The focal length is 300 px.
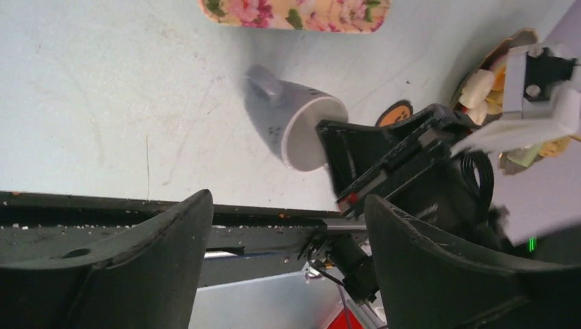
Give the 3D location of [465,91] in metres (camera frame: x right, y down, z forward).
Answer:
(0.303, -0.129, 0.512)

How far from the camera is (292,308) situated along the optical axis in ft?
2.290

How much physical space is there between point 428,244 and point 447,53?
471 mm

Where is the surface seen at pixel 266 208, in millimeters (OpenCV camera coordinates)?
(-38, 64, 437)

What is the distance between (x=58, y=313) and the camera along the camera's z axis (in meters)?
0.056

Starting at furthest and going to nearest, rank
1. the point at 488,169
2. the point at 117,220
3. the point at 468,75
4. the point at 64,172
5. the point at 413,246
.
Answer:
the point at 468,75 > the point at 117,220 > the point at 64,172 > the point at 488,169 > the point at 413,246

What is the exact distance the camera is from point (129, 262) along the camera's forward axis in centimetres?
7.4

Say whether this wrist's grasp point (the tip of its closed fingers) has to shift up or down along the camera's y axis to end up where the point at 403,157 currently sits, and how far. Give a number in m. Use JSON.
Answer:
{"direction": "up", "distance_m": 0.023}

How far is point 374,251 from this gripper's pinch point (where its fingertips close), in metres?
0.048

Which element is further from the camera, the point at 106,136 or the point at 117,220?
the point at 117,220

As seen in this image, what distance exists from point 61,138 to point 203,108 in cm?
11.6

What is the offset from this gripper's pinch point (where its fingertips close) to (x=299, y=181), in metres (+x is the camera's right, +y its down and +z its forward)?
(0.012, 0.006, 0.287)

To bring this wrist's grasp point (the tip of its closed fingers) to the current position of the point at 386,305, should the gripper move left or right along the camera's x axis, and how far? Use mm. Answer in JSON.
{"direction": "right", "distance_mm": 41}

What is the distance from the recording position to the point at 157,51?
23.5 cm

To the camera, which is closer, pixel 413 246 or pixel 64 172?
pixel 413 246

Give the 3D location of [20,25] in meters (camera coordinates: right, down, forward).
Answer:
(-0.172, -0.088, 0.185)

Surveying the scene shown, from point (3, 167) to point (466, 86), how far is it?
0.614 meters

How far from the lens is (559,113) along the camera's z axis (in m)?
0.139

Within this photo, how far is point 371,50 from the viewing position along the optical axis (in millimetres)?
365

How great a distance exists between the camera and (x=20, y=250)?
26.3 cm

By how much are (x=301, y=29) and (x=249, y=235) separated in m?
0.292

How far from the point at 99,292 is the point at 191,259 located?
56 mm

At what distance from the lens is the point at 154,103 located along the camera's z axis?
10.14 inches

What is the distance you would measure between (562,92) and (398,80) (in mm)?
306

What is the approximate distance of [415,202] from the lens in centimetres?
18.3

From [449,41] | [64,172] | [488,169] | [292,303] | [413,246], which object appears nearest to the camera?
[413,246]

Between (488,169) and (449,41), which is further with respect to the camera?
(449,41)
